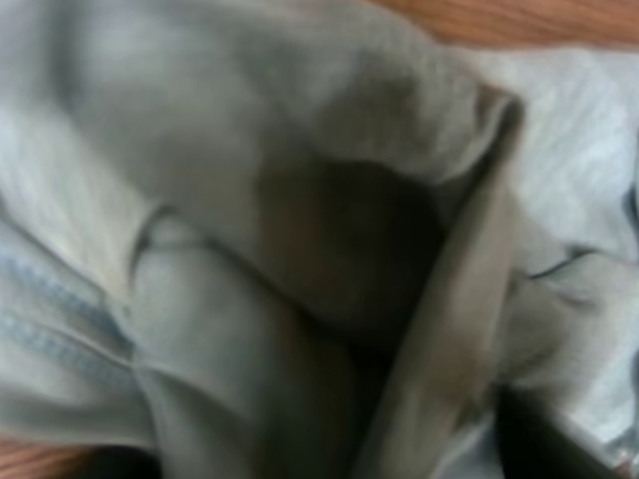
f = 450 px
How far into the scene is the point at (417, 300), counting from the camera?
About 106 mm.
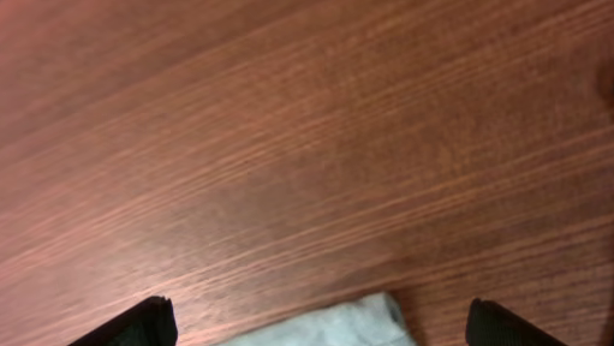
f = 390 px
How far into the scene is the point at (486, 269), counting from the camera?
About 138 mm.
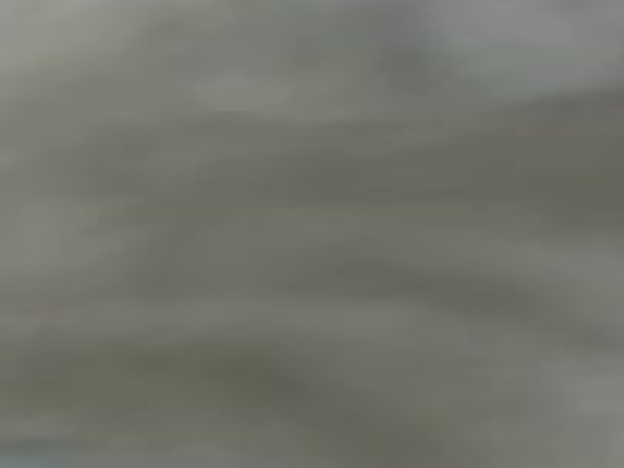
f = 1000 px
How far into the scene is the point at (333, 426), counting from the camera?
About 142 mm.
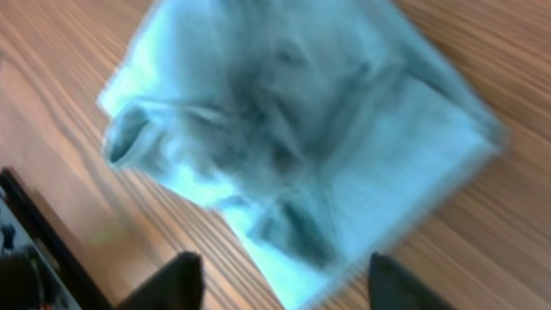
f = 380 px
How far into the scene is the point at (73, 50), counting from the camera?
About 367 mm.
